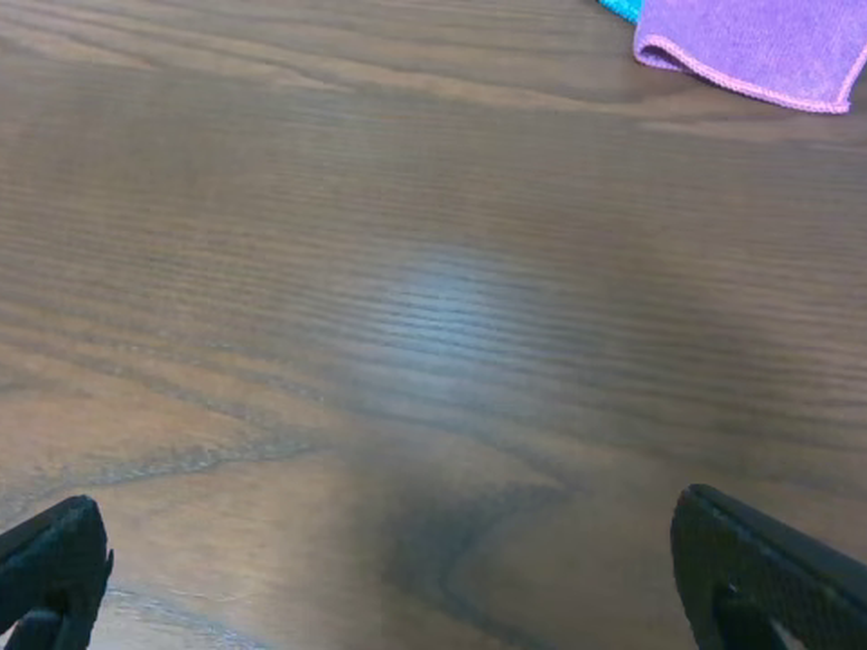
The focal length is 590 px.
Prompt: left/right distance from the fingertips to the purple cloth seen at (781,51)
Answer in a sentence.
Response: For the fingers to line up with the purple cloth seen at (781,51), the hand should shift 193 millimeters right.

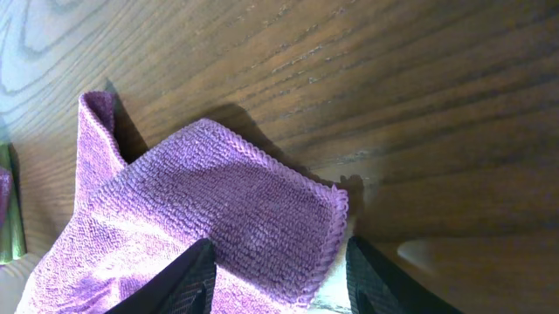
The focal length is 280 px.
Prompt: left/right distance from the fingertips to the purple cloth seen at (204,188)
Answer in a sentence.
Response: For the fingers to line up with the purple cloth seen at (204,188), the hand should shift 26 millimeters left.

